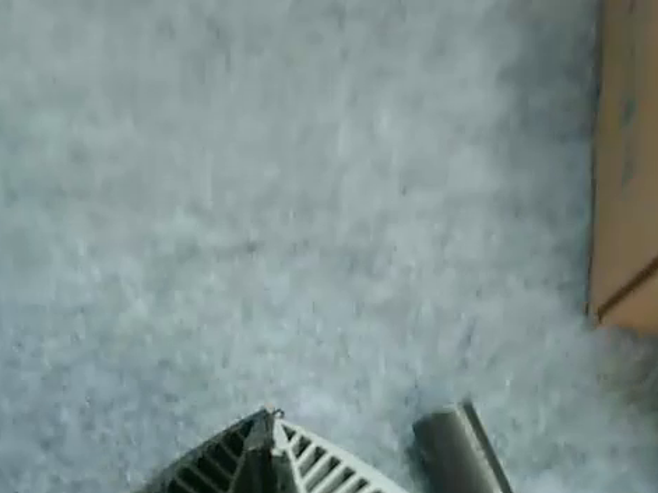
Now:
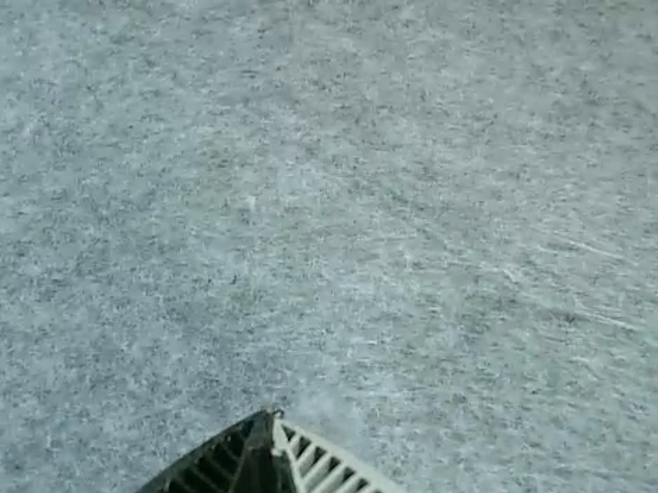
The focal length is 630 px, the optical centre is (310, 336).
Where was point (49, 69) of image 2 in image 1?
out of view
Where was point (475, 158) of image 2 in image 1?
[127, 131]
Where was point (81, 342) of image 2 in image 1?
out of view
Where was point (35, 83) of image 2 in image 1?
out of view
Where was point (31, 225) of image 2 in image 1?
out of view
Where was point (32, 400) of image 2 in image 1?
out of view
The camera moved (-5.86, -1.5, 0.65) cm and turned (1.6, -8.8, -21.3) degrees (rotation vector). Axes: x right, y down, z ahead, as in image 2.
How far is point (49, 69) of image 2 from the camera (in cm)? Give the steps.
Same point in image 1: out of view, so can't triangulate
Depth by eye ≈ 24.3 cm
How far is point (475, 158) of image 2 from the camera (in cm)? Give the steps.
Same point in image 1: (127, 131)
Lens distortion: small
With the camera's turn undone = (127, 131) rotated by (-1.6, 8.8, 21.3) degrees = (307, 121)
Parallax in x = 307 − 475 = -168 px
Pixels from centre = 307 − 310 = -3 px
Depth = (focal length × move right − pixels from centre × move ahead) ÷ parallax = (630 × (-5.86) − (-3) × 0.65) ÷ (-168) = (-3691.8 − (-1.95)) ÷ (-168) = -3689.85 ÷ (-168) = 22.0 cm
